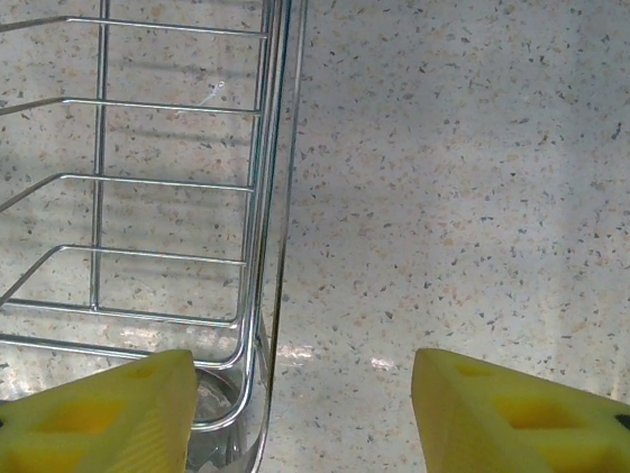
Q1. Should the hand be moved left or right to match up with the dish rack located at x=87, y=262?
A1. From what I can see, left.

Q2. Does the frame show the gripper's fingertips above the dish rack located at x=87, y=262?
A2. No.

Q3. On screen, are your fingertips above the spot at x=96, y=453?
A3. Yes.

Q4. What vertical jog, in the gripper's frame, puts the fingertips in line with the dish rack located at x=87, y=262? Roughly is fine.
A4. Move 5 cm down.

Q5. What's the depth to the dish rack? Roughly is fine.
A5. Looks like 21 cm.

